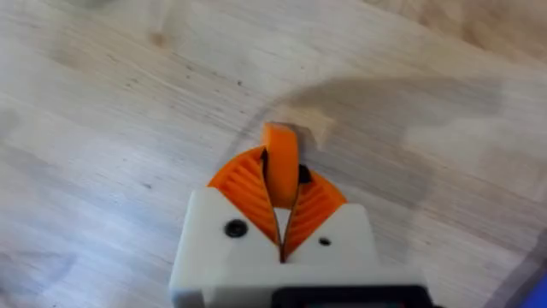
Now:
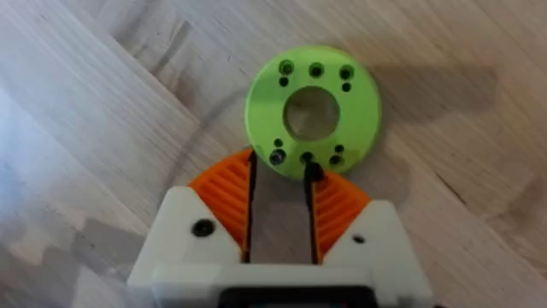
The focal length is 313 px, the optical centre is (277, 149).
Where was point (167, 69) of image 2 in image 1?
out of view
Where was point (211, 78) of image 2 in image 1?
out of view
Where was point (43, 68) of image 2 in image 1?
out of view
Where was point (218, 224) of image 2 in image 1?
on the gripper
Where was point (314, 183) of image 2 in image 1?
on the gripper
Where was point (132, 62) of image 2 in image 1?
out of view
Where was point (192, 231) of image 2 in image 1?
on the gripper
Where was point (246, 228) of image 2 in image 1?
on the gripper
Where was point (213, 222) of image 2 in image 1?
on the gripper
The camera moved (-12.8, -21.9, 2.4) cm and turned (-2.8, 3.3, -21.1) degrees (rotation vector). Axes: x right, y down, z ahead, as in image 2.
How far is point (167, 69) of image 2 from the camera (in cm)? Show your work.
Match in image 1: out of view, so can't triangulate
Estimated depth ~ 22.5 cm
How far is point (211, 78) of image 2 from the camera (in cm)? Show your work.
Match in image 1: out of view, so can't triangulate
Estimated depth ~ 22.3 cm
